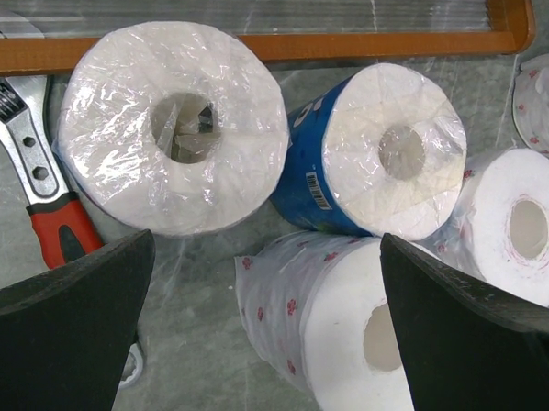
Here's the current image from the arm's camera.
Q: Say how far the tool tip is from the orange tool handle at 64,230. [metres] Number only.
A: 0.164
